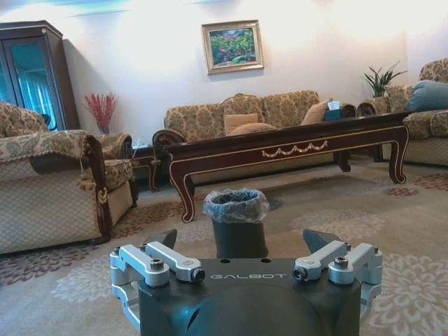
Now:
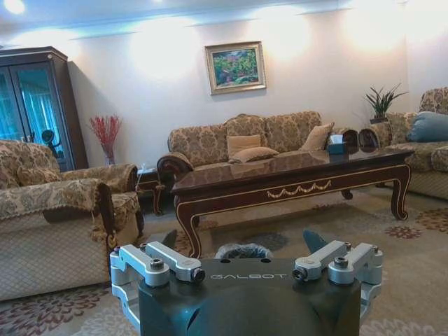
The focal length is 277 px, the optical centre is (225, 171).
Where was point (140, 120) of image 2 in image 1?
[136, 99]
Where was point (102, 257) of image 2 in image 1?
[92, 212]
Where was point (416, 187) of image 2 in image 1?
[414, 157]
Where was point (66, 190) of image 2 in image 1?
[53, 137]
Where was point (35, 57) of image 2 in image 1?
[29, 31]
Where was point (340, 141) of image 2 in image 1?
[337, 107]
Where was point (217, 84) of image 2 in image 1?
[214, 63]
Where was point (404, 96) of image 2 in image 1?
[404, 76]
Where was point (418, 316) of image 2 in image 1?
[415, 250]
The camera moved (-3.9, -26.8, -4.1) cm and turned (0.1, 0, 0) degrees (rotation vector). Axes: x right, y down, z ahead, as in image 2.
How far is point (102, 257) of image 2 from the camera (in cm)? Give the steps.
Match in image 1: (92, 212)
Lens distortion: small
With the camera's turn undone = (92, 212) rotated by (-0.1, 0, 0) degrees = (92, 212)
Shift in y = 212 − 257 = -45 px
Pixels from centre = 212 − 171 = 41 px
Depth = (focal length × move down − pixels from centre × move ahead) ÷ shift = (277 × (-26.8) − 41 × (-4.1)) ÷ (-45) = (-7423.6 − (-168.1)) ÷ (-45) = -7255.5 ÷ (-45) = 161.2 cm
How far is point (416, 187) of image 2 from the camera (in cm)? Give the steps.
Match in image 1: (414, 157)
Lens distortion: small
With the camera's turn undone = (414, 157) rotated by (-0.1, 0, 0) degrees = (414, 157)
Shift in y = 157 − 187 = -30 px
Pixels from centre = 157 − 171 = -14 px
Depth = (focal length × move down − pixels from centre × move ahead) ÷ shift = (277 × (-26.8) − (-14) × (-4.1)) ÷ (-30) = (-7423.6 − 57.4) ÷ (-30) = -7481 ÷ (-30) = 249.4 cm
